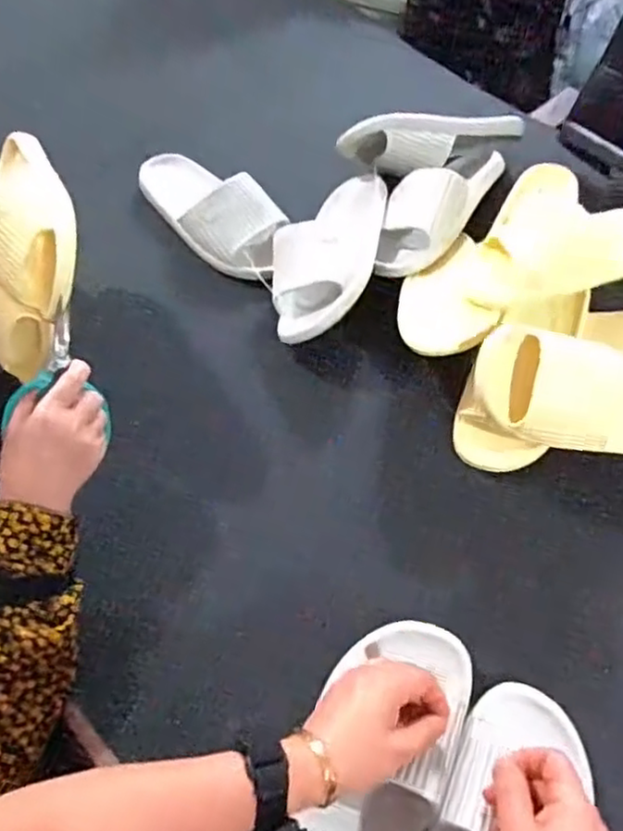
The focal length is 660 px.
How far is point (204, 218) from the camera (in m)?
0.821
